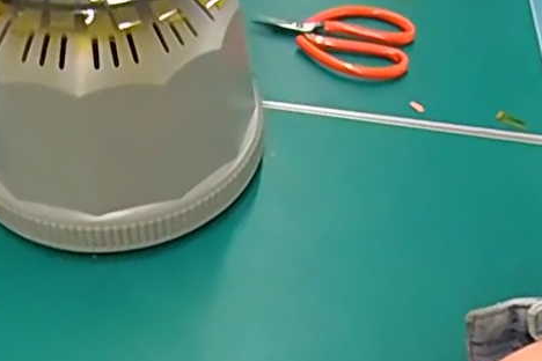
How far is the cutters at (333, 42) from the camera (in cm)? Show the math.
Edge pixels: (255, 21), (405, 51)
Physical size ≈ 10.9 cm
Size in pixels = √((405 - 255)² + (51 - 21)²) = 153 px
Focal length ≈ 710 px
Distance from the camera = focal length · physical size / size in pixels = 710 · 10.9 / 153 = 50.6 cm
